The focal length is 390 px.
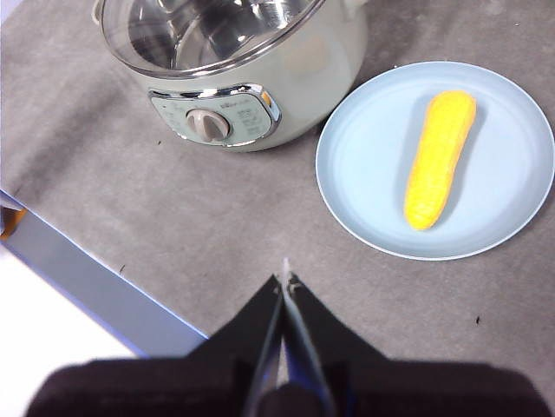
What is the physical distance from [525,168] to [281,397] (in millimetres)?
349

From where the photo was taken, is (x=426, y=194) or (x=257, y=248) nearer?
(x=426, y=194)

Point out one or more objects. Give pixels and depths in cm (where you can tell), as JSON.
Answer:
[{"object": "plate", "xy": [364, 166], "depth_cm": 38.4}, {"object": "blue strip", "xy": [96, 287]}, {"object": "corn", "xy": [441, 156], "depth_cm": 33.0}]

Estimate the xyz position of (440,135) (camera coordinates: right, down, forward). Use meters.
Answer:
(0.134, -0.061, 0.337)

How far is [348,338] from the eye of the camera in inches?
3.46

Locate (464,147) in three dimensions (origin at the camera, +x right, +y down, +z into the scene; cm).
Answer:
(16.6, -5.5, 36.3)

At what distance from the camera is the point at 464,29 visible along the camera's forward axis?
42.2cm

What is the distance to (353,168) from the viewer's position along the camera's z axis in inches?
15.21

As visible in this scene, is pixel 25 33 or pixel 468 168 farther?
pixel 25 33

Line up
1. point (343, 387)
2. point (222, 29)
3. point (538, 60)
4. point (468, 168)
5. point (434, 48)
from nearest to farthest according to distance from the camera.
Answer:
point (343, 387) < point (468, 168) < point (538, 60) < point (434, 48) < point (222, 29)

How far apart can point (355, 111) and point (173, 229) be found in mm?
231

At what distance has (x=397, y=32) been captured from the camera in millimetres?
446

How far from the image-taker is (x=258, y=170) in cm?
42.5

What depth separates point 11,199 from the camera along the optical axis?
0.521 metres

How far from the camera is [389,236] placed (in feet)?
1.140

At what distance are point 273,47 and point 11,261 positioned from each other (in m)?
0.415

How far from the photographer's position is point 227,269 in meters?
0.389

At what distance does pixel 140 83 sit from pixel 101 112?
0.215 metres
